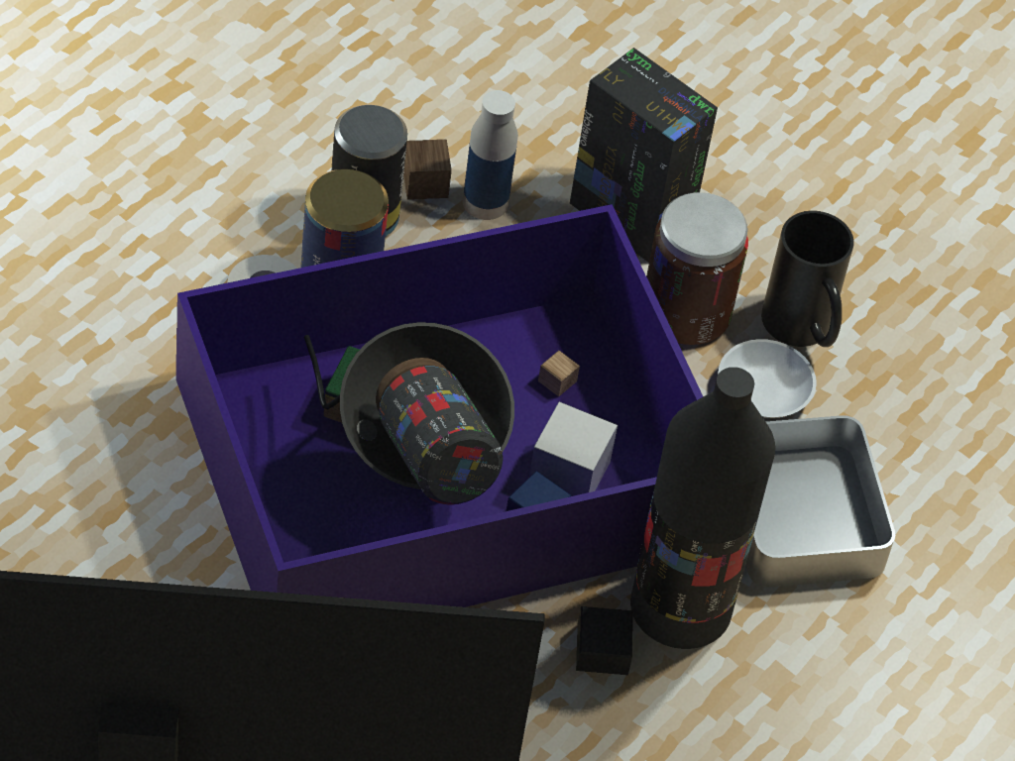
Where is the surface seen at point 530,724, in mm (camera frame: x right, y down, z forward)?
(19, 285, 2640)

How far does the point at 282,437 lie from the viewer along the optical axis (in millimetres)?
2796

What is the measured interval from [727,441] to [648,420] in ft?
1.133

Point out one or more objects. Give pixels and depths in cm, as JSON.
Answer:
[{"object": "jar", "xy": [698, 265], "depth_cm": 281.8}, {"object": "box", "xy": [640, 145], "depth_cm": 286.9}]

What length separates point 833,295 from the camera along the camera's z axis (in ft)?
9.294

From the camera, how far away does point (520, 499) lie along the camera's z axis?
8.955 feet

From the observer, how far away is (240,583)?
270.0 centimetres

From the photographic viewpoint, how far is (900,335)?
293.8cm

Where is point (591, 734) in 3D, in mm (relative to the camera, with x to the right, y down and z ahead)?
(69, 293, 2640)

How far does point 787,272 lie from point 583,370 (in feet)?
0.665

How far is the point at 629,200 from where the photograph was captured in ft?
9.607

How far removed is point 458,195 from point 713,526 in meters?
0.562

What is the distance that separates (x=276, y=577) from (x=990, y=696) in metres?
0.618

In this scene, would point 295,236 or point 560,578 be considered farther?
point 295,236

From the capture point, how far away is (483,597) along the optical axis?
8.873 ft

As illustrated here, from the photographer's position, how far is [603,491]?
2645mm

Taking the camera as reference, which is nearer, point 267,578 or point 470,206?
point 267,578

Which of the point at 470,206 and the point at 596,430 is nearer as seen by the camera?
the point at 596,430
